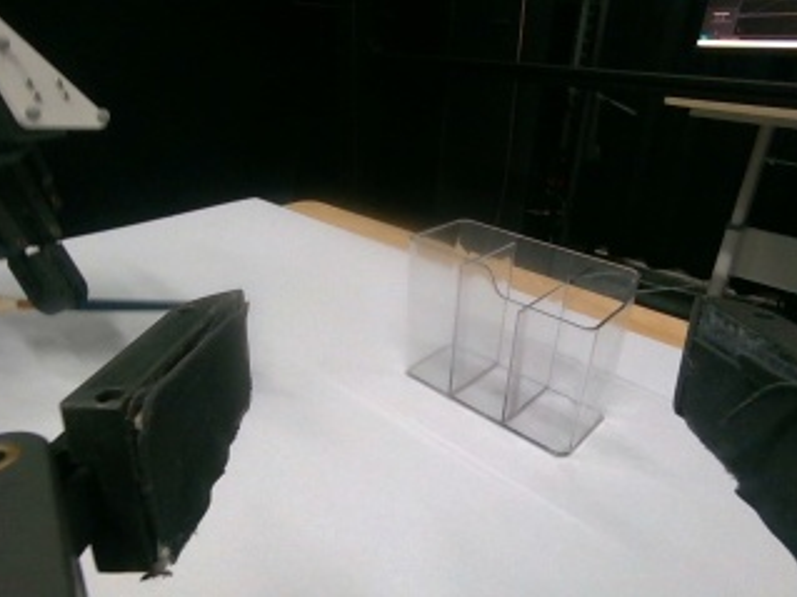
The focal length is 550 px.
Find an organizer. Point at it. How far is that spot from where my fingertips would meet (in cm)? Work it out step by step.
Where the fingertips would meet: pixel (451, 328), depth ≈ 11.2 cm
Organizer: pixel (488, 325), depth ≈ 31.9 cm
Forward = object depth - fingertip depth = 31.9 - 11.2 = 20.7 cm
Right of the fingertips ≈ 3.8 cm
Down from the fingertips ≈ 1.1 cm
Total distance = √(forward² + right² + down²) = √(20.7² + 3.8² + 1.1²) = 21.1 cm
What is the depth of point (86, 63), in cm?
107.2
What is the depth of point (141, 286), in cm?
49.1
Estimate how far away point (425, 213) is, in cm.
173.0
